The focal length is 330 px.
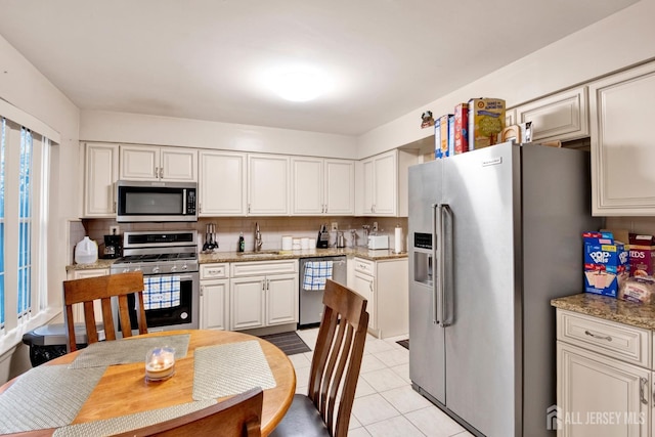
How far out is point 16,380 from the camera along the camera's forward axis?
1.16m

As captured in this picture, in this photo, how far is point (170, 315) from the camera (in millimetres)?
3152

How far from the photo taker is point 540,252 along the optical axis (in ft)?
5.89

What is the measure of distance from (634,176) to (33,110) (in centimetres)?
373

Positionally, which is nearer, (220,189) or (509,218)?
(509,218)

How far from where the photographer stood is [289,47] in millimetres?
2072

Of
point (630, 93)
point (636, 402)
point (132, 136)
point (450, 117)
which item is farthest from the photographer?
point (132, 136)

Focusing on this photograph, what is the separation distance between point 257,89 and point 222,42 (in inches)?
29.0

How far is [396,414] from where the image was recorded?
2178 mm

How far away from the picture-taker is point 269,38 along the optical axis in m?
1.96

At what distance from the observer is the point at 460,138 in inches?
86.0

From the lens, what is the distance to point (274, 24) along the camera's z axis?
5.97 ft

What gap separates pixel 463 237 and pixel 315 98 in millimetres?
1788

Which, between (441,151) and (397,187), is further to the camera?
(397,187)

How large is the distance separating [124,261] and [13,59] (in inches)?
70.5

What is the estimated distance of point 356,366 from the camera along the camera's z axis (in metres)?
1.17

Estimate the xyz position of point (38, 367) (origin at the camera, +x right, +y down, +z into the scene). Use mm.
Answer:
(-1104, 571, 1254)

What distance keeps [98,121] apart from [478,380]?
12.8ft

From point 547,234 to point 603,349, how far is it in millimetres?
599

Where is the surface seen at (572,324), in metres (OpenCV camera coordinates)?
(1.27, 0.55, 1.71)

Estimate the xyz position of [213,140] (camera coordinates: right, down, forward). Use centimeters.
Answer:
(-127, -87, 366)

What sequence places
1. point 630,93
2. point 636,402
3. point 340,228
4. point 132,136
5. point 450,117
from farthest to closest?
point 340,228, point 132,136, point 450,117, point 630,93, point 636,402

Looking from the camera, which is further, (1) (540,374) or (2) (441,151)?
(2) (441,151)
